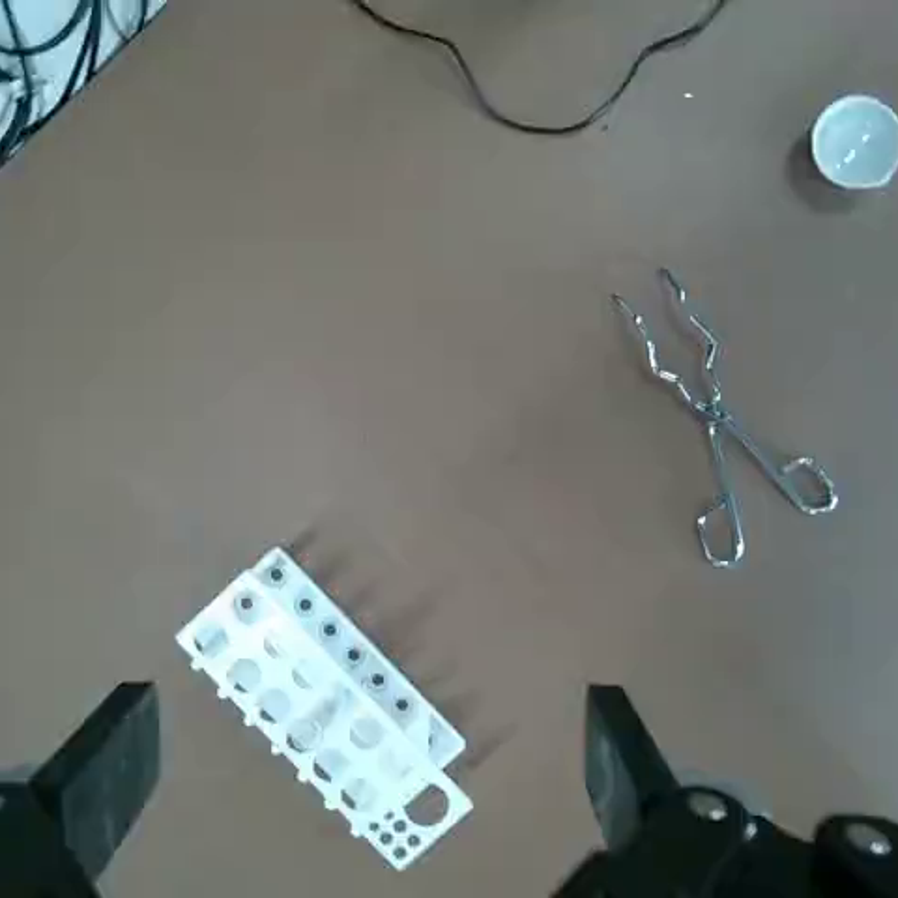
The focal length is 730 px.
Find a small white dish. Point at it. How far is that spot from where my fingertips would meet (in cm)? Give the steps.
Where the fingertips would meet: at (378, 695), depth ≈ 15.6 cm
Small white dish: at (855, 131), depth ≈ 52.7 cm
Forward = object depth - fingertip depth = 52.7 - 15.6 = 37.1 cm
Right of the fingertips ≈ 33.0 cm
Down from the fingertips ≈ -29.1 cm
Straight-line distance = √(forward² + right² + down²) = √(37.1² + 33.0² + (-29.1)²) = 57.6 cm
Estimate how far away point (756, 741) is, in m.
0.58
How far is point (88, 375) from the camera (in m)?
0.57
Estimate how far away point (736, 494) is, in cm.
56.5
